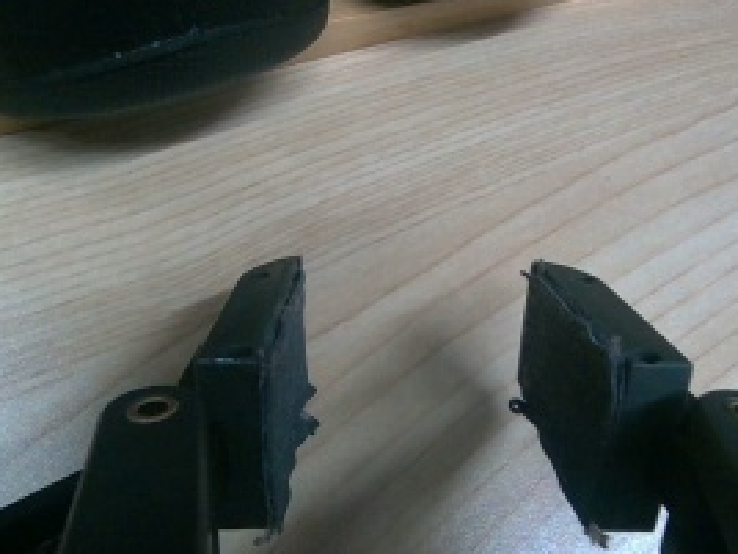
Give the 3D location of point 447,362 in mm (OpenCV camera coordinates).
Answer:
(15, 17, 116)

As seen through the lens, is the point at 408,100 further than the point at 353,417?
Yes

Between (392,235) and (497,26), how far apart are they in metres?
0.079

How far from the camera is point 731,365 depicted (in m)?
0.129

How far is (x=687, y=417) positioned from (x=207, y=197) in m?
0.094

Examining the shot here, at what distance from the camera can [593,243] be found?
0.451ft

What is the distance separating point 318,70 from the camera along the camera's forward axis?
0.147 meters

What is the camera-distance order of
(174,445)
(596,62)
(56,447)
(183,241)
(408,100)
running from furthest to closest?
(596,62) → (408,100) → (183,241) → (56,447) → (174,445)

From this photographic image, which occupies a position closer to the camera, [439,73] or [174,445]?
[174,445]

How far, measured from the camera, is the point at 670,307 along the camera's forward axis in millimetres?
133

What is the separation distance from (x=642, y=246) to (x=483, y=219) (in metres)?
0.039

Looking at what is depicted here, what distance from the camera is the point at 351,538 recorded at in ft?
0.319

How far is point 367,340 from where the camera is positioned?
11.5cm

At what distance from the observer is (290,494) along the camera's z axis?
97mm

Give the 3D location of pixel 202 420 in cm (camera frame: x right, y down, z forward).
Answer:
(-1.9, 1.6, 6.8)

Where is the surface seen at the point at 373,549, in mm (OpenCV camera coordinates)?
(1, 45, 97)

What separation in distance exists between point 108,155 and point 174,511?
9.1 cm

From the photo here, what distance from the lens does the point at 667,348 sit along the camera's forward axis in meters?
0.072

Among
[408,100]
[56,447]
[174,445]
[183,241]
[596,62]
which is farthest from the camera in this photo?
[596,62]

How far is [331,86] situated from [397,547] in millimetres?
103

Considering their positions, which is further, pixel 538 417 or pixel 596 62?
pixel 596 62

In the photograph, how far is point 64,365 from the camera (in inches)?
4.00

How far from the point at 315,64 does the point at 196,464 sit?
11.2 cm
